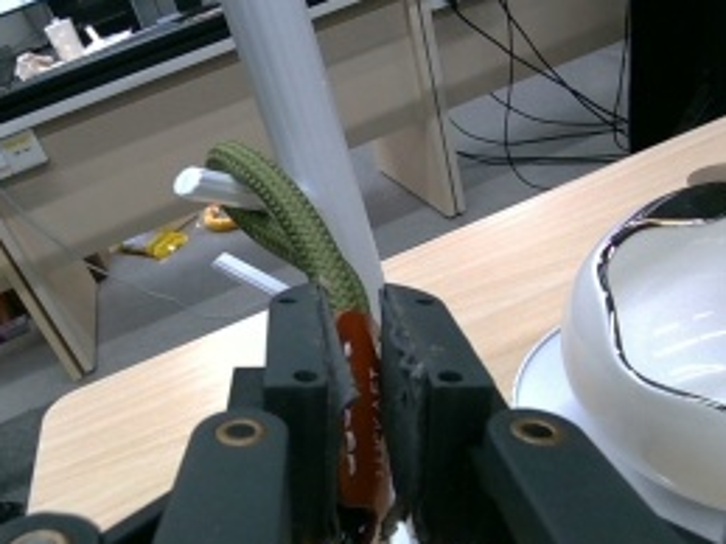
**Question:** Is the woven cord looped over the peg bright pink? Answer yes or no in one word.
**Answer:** No

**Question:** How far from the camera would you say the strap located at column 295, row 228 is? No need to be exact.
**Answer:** ~5in

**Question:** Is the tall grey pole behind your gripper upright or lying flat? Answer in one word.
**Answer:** Upright

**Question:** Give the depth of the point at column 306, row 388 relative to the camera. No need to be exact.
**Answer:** ~3in

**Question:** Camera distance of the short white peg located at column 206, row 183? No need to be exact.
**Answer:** ~5in

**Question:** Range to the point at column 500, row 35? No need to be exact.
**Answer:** ~64in

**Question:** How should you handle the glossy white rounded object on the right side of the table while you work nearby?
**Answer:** Keep your arm and gripper clear of it so you don't knock or scratch its shiny surface.

